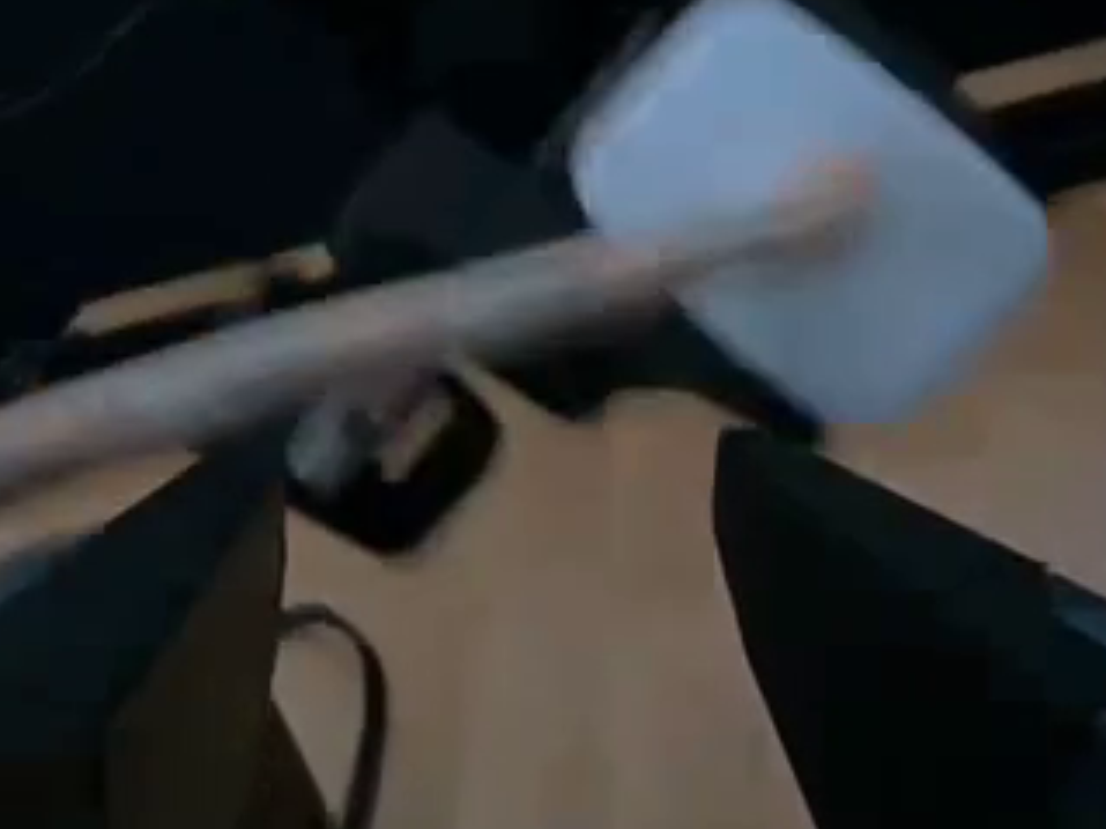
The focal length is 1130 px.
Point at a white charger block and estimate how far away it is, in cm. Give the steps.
Location: (754, 98)
Edges: (643, 60), (972, 358)
Span in pixels = √((972 - 643)² + (358 - 60)²) = 444 px
True span ≈ 4.2 cm
Depth = focal length · true span / span in pixels = 1130 · 4.2 / 444 = 10.7 cm
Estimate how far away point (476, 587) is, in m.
0.408
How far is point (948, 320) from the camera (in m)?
0.106
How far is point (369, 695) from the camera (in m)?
0.373
